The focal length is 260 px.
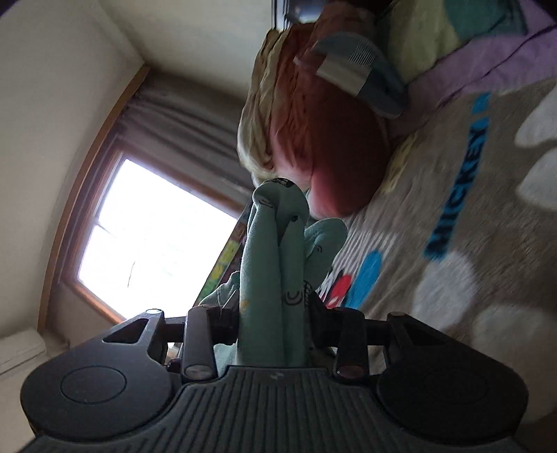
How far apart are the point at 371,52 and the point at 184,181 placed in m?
1.792

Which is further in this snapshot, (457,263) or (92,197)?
(92,197)

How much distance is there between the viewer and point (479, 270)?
0.125 meters

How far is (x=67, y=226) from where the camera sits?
1.787m

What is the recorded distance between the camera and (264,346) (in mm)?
85

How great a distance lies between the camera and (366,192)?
1.603 feet

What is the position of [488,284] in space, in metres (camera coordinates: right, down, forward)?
(0.126, 0.029, 0.113)

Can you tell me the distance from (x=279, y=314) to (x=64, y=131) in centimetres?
220.3

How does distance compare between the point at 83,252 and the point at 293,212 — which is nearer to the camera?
the point at 293,212

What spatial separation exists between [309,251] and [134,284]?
2324 millimetres

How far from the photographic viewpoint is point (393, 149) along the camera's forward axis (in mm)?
454

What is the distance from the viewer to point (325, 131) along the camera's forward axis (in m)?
0.486

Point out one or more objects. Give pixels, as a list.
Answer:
- bright window (150, 237)

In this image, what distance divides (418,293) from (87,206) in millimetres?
2577

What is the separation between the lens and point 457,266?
0.149m

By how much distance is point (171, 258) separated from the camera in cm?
201.0

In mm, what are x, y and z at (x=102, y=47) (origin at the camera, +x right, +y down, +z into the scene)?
(-1309, -1415, 1233)

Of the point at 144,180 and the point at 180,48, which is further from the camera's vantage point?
the point at 144,180
